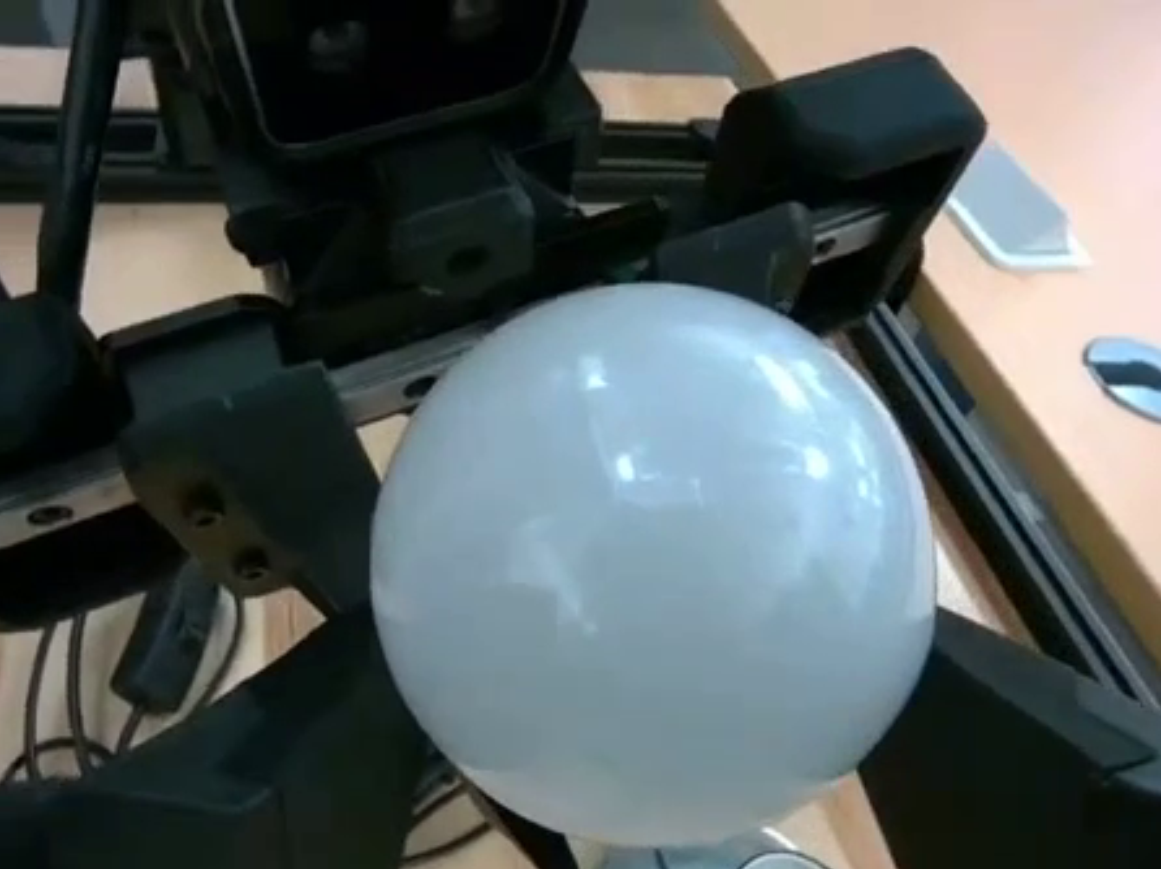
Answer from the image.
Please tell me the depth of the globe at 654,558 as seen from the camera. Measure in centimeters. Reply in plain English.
Looks like 7.1cm.

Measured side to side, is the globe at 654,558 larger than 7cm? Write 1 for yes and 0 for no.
0

